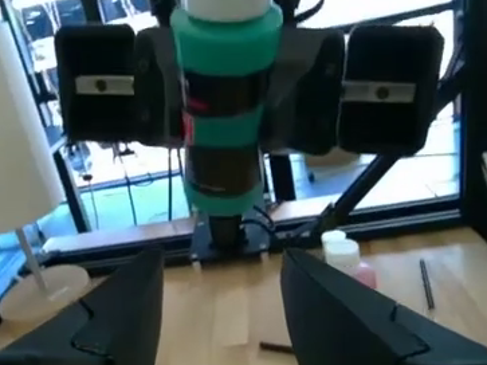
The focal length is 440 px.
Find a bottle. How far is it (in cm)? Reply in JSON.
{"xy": [340, 251], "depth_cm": 35.9}
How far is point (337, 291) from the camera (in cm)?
7.9
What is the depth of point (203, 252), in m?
0.693
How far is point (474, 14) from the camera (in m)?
0.523
